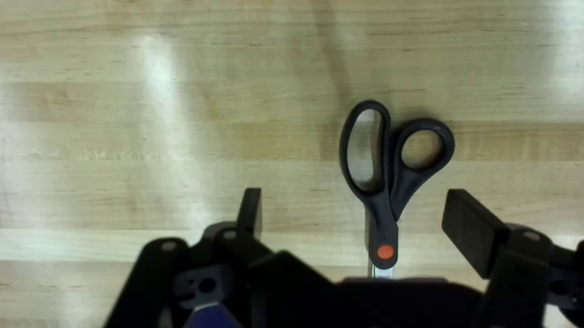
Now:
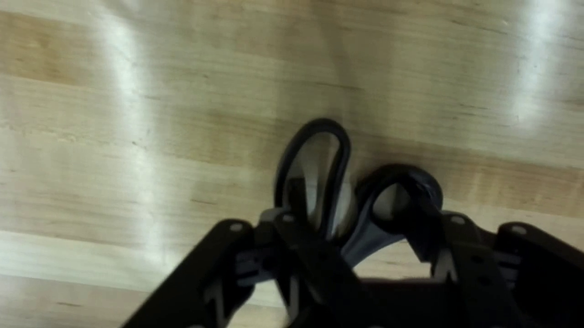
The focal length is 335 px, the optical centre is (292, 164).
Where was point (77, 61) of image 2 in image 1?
[228, 105]
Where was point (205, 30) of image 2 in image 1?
[310, 69]
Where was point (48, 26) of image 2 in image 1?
[210, 86]
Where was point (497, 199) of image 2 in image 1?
[547, 155]
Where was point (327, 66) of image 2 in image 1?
[397, 78]
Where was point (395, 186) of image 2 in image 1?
moved
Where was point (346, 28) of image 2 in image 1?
[407, 50]
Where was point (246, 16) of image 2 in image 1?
[336, 55]
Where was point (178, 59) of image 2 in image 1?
[294, 92]
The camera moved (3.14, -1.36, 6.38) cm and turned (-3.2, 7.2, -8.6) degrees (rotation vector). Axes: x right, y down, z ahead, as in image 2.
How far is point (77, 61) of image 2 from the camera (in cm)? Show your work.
Same point in image 1: (228, 105)
Lens distortion: small
Corrected for the turn = (228, 105) rotated by (3.2, -7.2, 8.6) degrees = (194, 71)
Disparity in x = 194 - 77 = 117 px
Pixels from centre = 194 - 292 = -98 px
Depth = (focal length * move right - pixels from centre * move ahead) / disparity = (335 * 3.14 - (-98) * 6.38) / 117 = (1051.9 - (-625.24)) / 117 = 1677.14 / 117 = 14.3 cm
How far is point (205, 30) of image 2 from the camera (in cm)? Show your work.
Same point in image 1: (310, 69)
Lens distortion: small
Corrected for the turn = (310, 69) rotated by (3.2, -7.2, 8.6) degrees = (284, 49)
Disparity in x = 284 - 205 = 79 px
Pixels from centre = 284 - 292 = -8 px
Depth = (focal length * move right - pixels from centre * move ahead) / disparity = (335 * 3.14 - (-8) * 6.38) / 79 = (1051.9 - (-51.04)) / 79 = 1102.94 / 79 = 14.0 cm
